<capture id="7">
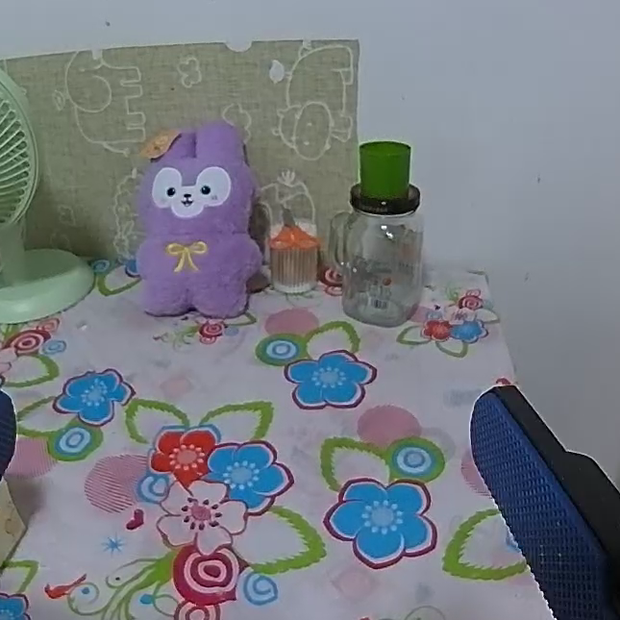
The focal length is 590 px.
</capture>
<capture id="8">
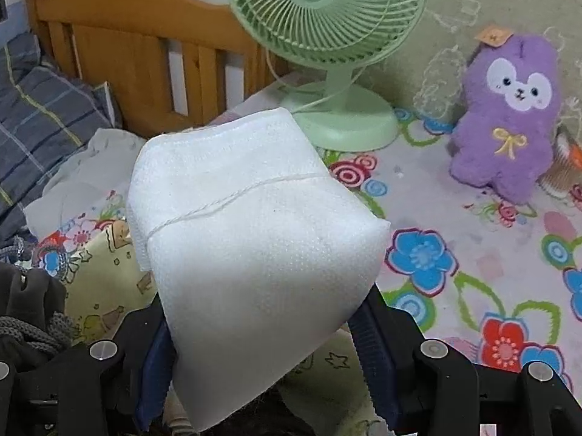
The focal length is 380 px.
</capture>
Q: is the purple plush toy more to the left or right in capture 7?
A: left
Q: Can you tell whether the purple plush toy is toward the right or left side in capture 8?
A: right
